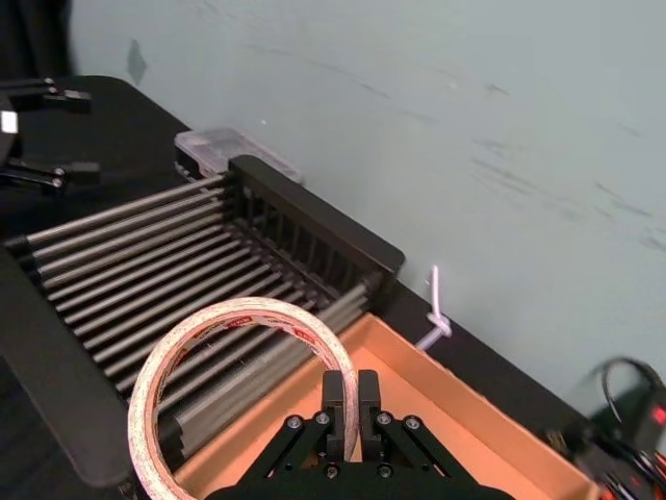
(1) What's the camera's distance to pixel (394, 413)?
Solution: 33.2 centimetres
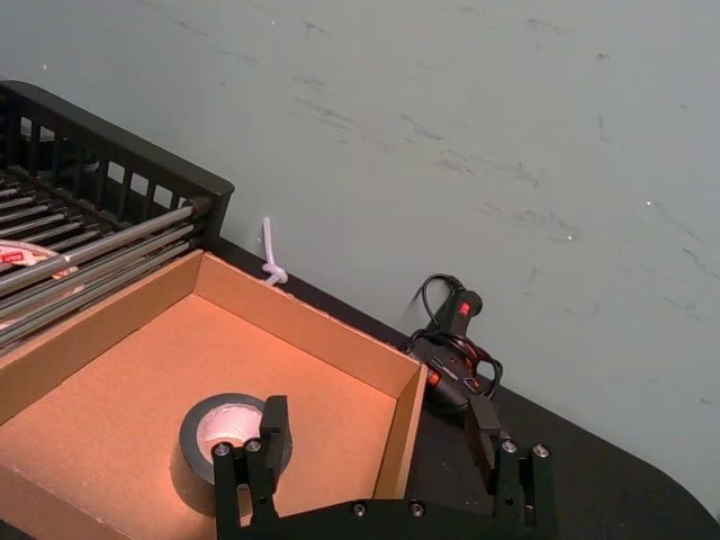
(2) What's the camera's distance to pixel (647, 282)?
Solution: 36.9 centimetres
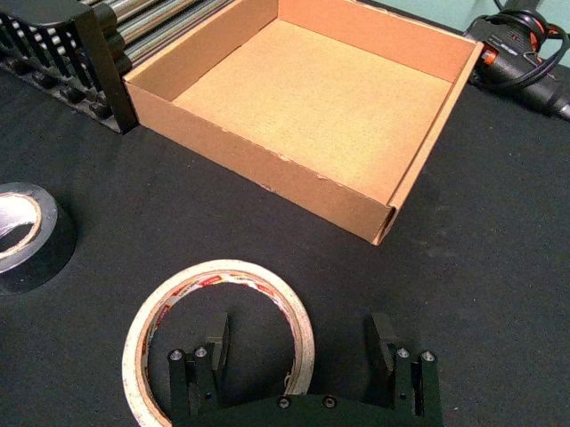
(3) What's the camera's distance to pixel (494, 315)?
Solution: 19.4 centimetres
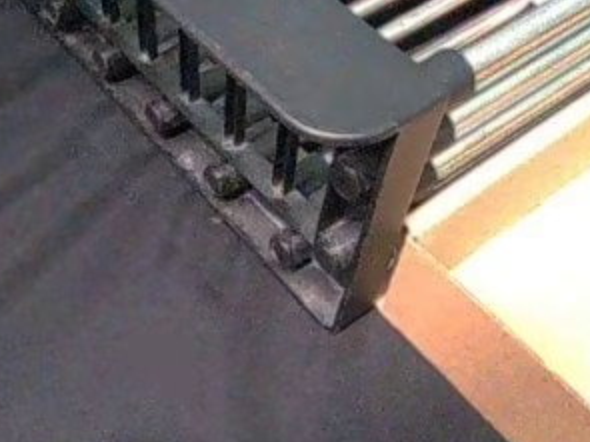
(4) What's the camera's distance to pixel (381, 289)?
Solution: 22.1 centimetres
